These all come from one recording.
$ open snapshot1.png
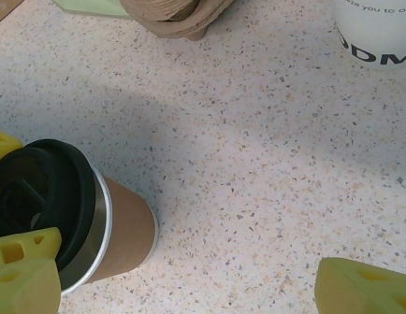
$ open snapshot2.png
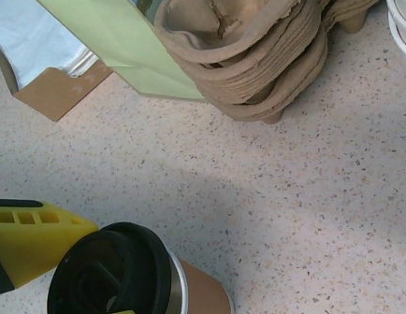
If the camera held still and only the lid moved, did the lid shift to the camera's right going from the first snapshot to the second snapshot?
Yes

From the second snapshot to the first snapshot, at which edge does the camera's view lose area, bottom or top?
Top

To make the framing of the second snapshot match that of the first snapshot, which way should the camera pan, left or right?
Right

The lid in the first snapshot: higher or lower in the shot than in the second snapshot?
Higher

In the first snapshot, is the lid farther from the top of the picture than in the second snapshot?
No

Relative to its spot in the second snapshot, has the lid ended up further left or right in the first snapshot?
Left

